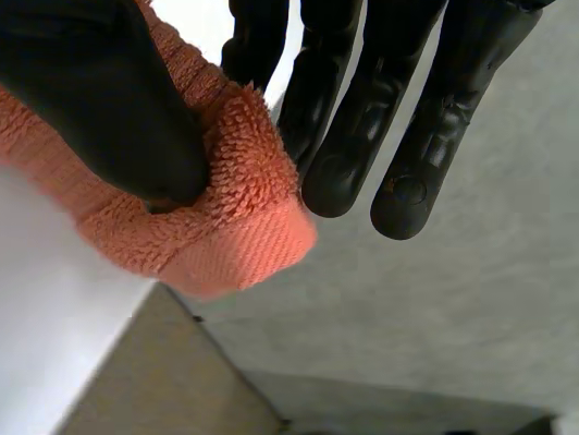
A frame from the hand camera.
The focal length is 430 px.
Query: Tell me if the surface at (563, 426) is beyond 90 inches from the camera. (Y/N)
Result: N
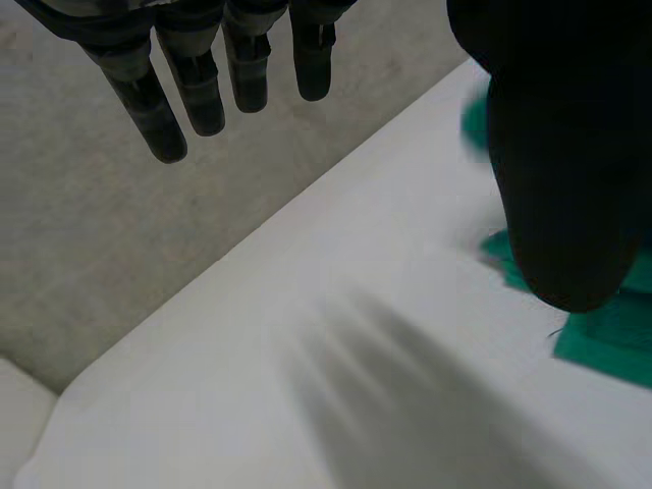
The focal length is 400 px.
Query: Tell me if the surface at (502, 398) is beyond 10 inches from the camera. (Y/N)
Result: N
